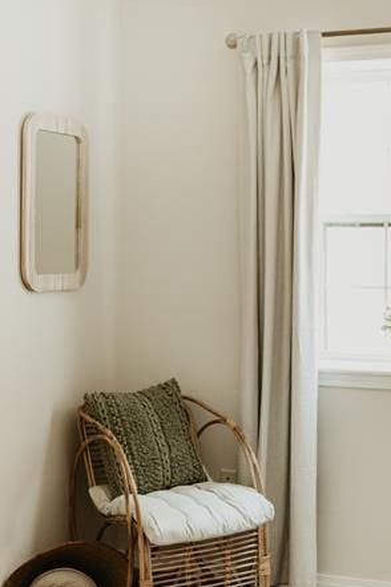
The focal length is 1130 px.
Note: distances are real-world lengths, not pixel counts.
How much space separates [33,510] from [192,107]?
180 cm

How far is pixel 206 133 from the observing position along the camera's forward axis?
15.7ft

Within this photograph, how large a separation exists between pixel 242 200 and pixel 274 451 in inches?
40.8

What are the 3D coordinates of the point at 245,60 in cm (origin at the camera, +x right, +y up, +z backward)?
(20, 94, -462)

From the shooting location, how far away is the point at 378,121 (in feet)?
15.4

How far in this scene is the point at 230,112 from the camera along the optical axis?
4739 millimetres

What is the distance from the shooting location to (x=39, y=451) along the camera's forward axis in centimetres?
436

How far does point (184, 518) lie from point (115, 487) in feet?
1.19

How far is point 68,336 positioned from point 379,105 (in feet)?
5.20

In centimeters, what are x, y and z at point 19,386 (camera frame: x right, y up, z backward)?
(-66, -35, -422)

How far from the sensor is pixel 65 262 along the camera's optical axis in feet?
14.9

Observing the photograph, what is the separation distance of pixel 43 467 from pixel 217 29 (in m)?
1.94

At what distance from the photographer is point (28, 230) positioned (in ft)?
13.9

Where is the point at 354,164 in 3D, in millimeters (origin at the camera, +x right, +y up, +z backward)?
(659, 534, -4716)

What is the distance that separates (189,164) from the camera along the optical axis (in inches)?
190

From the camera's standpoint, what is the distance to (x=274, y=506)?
181 inches

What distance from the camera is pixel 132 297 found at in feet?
16.2

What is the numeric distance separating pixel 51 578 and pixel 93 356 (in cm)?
109
